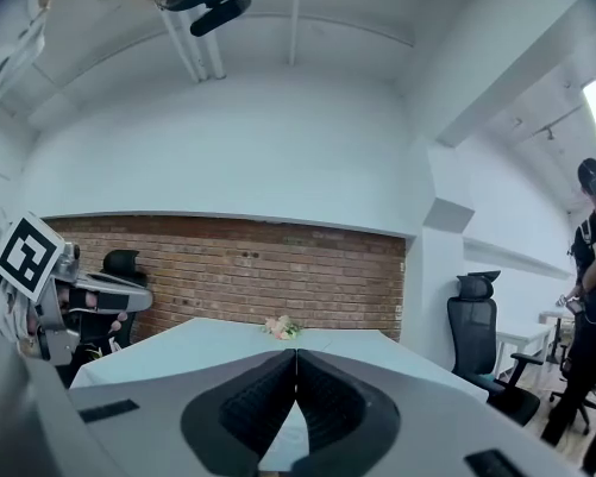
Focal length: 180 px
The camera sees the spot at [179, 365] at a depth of sixteen inches.
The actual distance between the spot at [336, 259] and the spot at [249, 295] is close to twenty-four inches.
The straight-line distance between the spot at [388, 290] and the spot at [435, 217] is twenty-four inches.
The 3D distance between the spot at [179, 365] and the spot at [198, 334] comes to twelve inches.
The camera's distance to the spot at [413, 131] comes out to fifty inches.
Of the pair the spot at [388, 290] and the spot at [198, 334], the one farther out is the spot at [388, 290].
